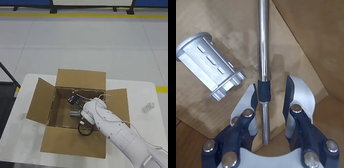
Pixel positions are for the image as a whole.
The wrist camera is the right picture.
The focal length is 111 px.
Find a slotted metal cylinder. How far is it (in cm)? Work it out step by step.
Location: (206, 64)
Edge pixels: (185, 39), (232, 87)
Span in the image = sqrt((232 - 185)^2 + (87 - 39)^2) = 67 px
Actual span ≈ 6.8 cm
Distance from the camera = focal length * actual span / span in the image = 111 * 6.8 / 67 = 11.3 cm
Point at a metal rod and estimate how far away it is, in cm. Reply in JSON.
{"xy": [264, 39], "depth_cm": 14.4}
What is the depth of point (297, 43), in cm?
17.4
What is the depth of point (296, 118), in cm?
8.2
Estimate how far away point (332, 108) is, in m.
0.191
